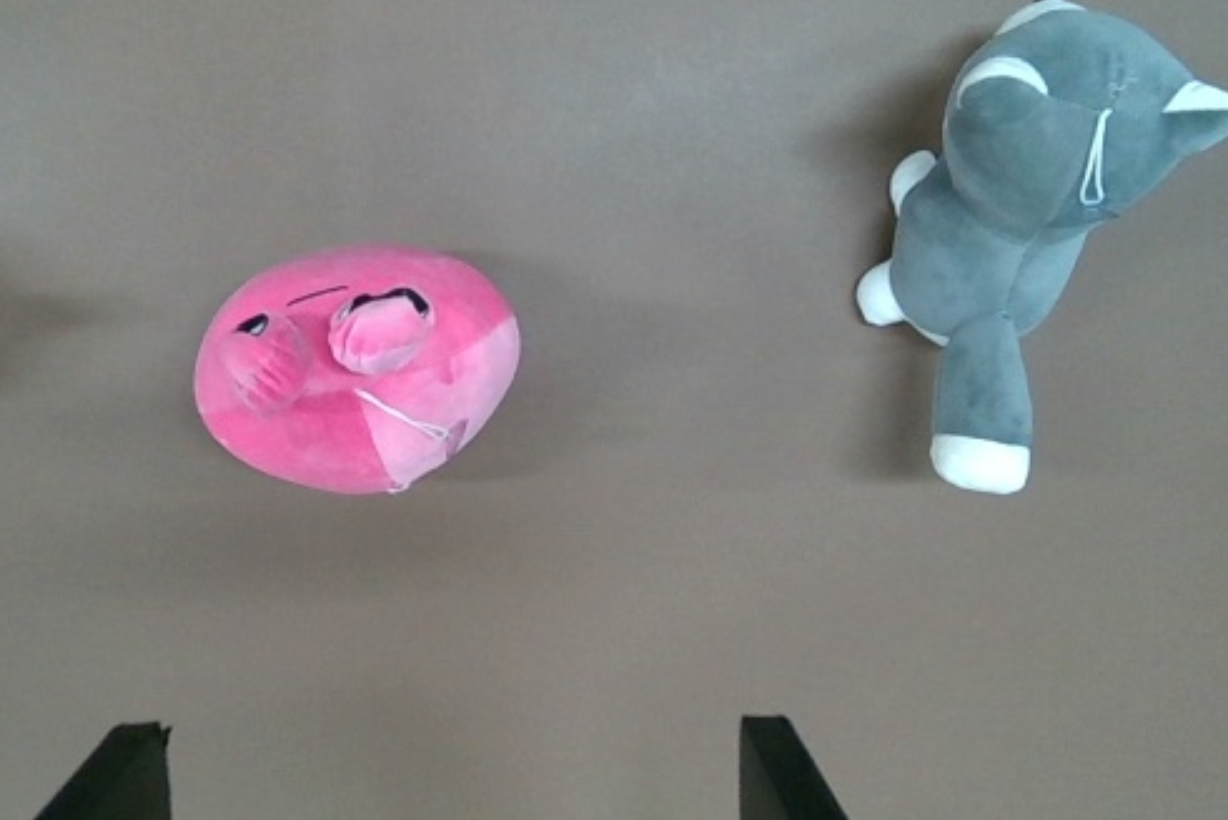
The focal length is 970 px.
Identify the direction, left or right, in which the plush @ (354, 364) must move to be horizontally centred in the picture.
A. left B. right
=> B
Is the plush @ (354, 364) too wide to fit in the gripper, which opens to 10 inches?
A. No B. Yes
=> A
